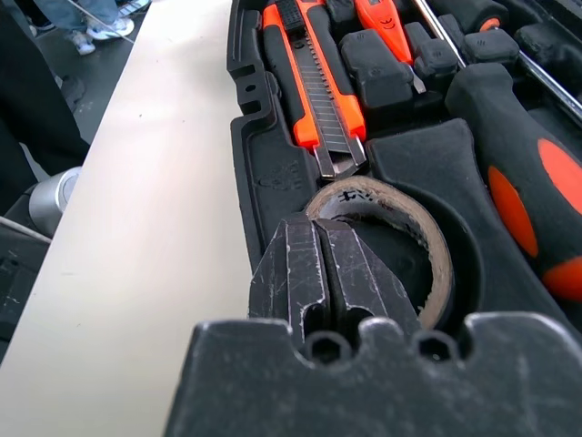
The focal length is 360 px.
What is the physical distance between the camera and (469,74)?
0.139m

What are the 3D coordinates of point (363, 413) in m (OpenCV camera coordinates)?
(0.008, 0.022, 0.040)

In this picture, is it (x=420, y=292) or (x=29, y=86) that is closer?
(x=420, y=292)

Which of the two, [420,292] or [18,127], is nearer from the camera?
[420,292]

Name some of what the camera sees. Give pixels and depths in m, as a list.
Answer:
- tape roll (427, 246): 0.101 m

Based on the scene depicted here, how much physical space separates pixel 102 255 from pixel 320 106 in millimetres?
116

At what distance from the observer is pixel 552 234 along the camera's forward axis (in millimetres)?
101

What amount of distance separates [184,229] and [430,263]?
102mm

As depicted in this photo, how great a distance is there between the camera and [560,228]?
0.329 feet

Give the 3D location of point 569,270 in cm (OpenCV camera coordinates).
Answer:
(7.5, 1.5, 9.6)

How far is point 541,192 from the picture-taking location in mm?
107

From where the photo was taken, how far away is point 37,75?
0.816 meters

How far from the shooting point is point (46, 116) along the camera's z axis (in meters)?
0.846

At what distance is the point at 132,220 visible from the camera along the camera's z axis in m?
0.167

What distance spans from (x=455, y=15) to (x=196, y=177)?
0.148 meters

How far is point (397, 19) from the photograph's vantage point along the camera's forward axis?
0.177 metres

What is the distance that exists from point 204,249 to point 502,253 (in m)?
0.107
